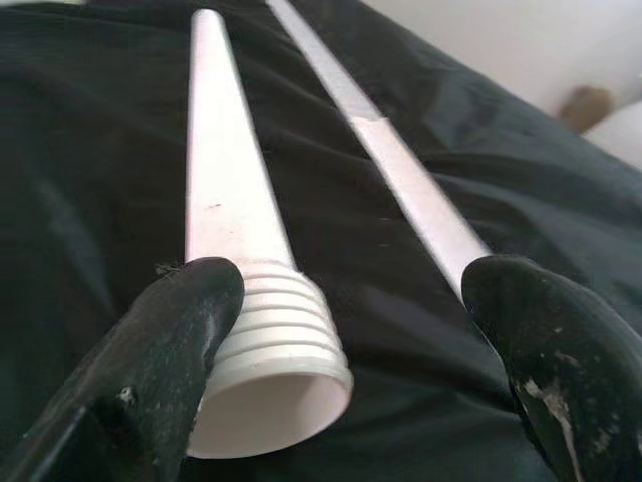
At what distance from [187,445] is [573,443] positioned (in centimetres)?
6.3

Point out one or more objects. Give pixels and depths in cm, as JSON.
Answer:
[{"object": "loose table leg", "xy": [236, 241], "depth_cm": 12.6}]

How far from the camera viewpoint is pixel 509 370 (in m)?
0.07

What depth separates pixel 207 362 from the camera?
76 millimetres

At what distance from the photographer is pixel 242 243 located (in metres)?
0.13

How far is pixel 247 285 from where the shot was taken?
0.10m

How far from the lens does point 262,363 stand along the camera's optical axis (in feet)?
0.29

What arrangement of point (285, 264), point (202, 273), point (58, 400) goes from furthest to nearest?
point (285, 264) → point (202, 273) → point (58, 400)

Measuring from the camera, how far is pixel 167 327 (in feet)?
0.21

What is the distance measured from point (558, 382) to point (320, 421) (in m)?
0.07

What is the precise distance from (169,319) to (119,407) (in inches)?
0.61

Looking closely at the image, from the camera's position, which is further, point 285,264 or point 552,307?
point 285,264

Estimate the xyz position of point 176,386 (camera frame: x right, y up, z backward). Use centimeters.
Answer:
(-2.3, -2.4, -6.5)

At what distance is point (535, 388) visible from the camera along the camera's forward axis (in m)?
0.07

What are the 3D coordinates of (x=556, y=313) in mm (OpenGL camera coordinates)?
(42, -14, -71)

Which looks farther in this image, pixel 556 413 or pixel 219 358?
pixel 219 358

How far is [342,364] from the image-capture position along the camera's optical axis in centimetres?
10.4

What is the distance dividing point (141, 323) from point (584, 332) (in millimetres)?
72
